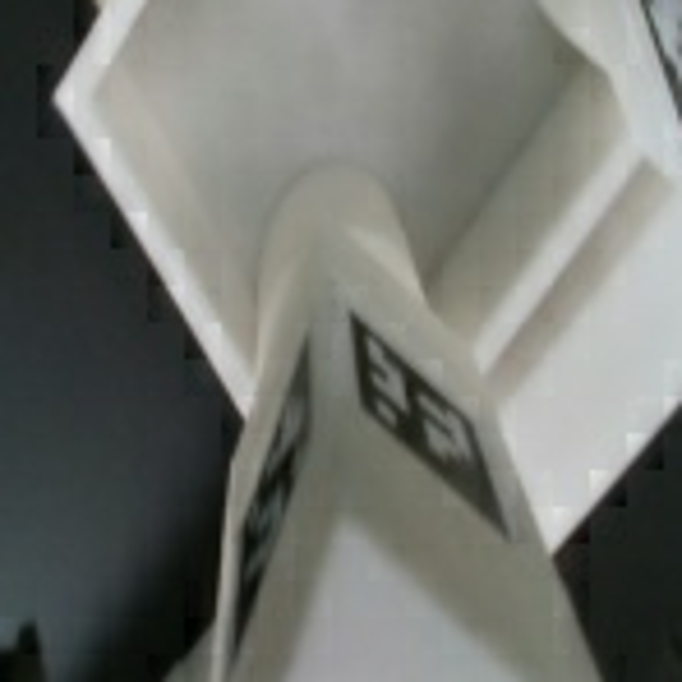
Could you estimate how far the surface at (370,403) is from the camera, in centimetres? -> Around 8.6 centimetres.
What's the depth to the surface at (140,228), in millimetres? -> The camera is 126 millimetres from the surface at (140,228).
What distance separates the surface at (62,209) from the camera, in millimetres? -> About 149 millimetres.
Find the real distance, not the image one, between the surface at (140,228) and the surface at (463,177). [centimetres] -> About 6.8 centimetres.
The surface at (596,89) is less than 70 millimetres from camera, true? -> no
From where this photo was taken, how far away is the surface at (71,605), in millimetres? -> Estimated at 168 millimetres.
